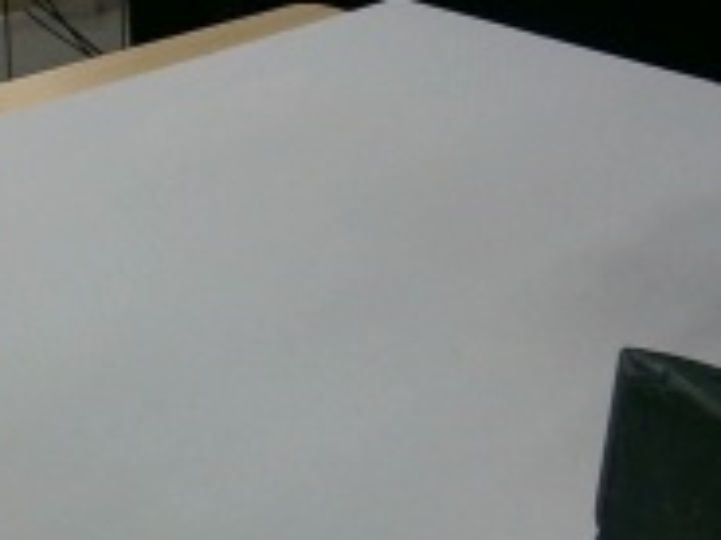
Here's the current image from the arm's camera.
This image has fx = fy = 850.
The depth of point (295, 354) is 312 millimeters.
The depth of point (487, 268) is 380 millimeters.
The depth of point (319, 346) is 317 millimeters.
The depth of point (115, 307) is 322 millimeters.
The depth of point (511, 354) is 328 millimeters.
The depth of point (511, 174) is 462 millimeters.
